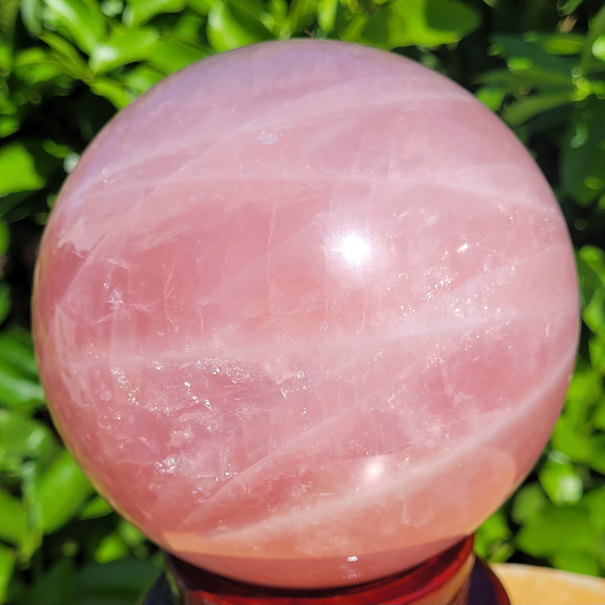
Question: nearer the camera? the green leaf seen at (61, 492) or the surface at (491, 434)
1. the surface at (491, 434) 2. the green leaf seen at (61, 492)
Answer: 1.

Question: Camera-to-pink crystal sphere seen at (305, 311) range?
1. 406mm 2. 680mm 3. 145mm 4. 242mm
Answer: 4.

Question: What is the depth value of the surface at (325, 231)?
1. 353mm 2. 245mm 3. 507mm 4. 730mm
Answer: 2.

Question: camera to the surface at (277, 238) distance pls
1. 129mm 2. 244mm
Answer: 2.

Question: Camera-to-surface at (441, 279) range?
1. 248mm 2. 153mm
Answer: 1.

